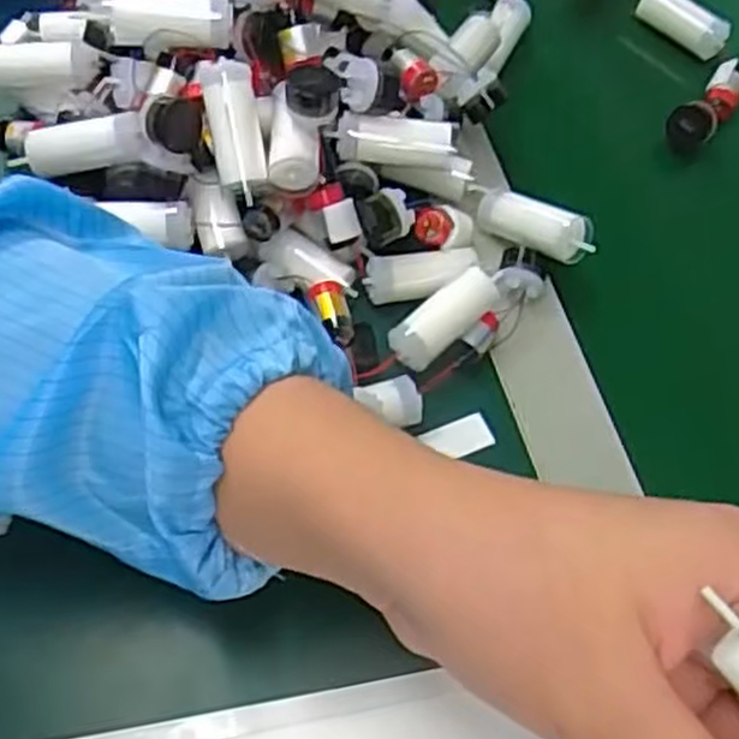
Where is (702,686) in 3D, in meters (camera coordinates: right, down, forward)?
(0.089, 0.085, 0.242)

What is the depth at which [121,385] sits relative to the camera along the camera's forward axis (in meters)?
0.26

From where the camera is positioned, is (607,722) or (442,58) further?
(442,58)

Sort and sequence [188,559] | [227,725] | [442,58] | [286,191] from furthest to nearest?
[442,58]
[286,191]
[227,725]
[188,559]

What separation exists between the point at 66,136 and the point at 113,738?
0.24m

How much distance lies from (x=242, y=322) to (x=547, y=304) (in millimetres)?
193

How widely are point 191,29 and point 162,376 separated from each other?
0.20 m

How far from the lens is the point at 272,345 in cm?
26.8

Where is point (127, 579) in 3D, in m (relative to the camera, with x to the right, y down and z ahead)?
(-0.094, 0.081, 0.350)

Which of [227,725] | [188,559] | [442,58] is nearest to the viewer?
[188,559]

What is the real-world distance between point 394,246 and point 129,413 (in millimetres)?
168

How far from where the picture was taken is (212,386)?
0.830 feet

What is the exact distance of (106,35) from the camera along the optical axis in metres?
0.39

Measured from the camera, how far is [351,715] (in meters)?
0.32

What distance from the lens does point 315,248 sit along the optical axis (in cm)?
39.7

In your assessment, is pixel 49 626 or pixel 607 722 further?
pixel 49 626

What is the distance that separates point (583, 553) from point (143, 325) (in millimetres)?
128

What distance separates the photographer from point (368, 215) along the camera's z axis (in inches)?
15.17

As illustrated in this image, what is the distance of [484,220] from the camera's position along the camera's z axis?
0.42m

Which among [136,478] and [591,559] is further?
[136,478]

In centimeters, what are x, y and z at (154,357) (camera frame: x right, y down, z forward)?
(-5.8, -0.3, 24.6)

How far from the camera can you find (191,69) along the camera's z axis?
385 mm

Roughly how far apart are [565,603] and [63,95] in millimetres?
327
